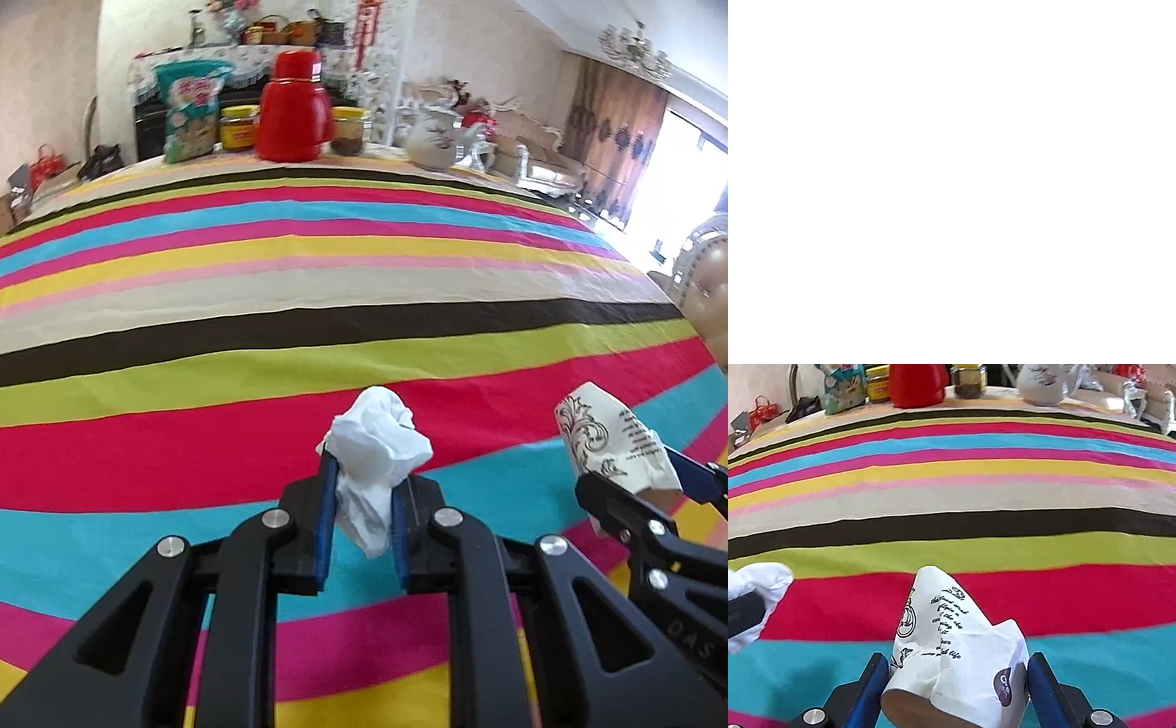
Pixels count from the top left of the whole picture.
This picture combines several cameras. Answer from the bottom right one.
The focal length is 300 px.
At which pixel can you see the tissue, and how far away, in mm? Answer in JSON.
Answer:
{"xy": [749, 585], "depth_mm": 136}

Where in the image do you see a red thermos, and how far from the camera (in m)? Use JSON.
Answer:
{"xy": [917, 364], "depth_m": 0.595}

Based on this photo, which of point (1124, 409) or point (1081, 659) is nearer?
point (1081, 659)

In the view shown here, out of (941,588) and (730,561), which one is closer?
(941,588)

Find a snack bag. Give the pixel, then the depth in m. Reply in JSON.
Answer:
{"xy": [839, 374], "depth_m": 0.657}

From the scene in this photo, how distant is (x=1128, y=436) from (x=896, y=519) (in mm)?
503

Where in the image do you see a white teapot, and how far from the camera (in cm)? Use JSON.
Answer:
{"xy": [1044, 379], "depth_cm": 59.0}

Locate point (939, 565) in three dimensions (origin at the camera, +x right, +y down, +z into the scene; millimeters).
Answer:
(-10, 16, 245)

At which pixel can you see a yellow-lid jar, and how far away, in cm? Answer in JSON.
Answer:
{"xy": [877, 383], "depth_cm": 69.6}

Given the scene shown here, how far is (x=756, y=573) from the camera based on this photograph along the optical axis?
0.143 meters

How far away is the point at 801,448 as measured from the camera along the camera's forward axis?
534 millimetres

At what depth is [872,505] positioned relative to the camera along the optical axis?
0.327 m

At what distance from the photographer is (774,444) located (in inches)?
24.15

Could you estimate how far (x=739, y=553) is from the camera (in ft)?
0.946

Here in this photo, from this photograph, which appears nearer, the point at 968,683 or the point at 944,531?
the point at 968,683

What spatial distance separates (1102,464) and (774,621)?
451 millimetres

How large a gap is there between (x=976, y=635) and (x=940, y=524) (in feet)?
0.647

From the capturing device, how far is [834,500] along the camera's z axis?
1.136ft

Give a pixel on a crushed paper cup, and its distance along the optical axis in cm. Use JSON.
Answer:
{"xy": [956, 659], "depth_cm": 9.0}

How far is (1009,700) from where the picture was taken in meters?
0.089

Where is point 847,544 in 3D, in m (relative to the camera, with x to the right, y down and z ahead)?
(-0.102, -0.003, 0.277)

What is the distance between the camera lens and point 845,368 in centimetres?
65.6

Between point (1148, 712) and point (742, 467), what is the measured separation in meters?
0.778
